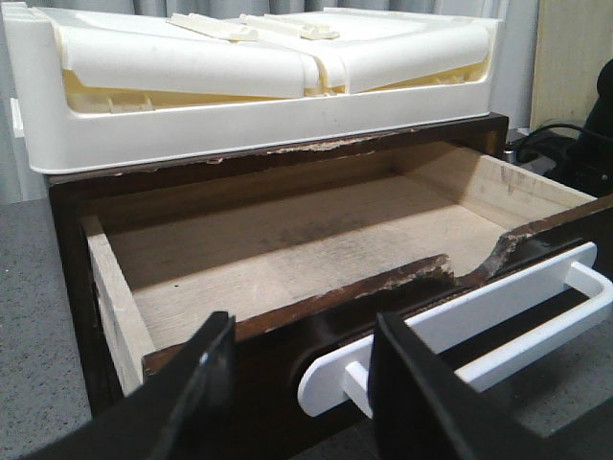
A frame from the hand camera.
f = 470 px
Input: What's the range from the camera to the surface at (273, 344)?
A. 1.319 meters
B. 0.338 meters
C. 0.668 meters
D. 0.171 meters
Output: D. 0.171 meters
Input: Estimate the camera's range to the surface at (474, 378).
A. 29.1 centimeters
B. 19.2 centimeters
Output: B. 19.2 centimeters
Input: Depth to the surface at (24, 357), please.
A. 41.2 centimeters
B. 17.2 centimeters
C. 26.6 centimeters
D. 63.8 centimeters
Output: A. 41.2 centimeters
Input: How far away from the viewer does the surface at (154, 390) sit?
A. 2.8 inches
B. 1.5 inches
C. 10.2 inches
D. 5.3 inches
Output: A. 2.8 inches
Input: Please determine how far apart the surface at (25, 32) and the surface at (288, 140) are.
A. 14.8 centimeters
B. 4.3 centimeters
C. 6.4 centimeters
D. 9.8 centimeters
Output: A. 14.8 centimeters
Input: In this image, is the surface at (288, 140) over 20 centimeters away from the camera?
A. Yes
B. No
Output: A. Yes
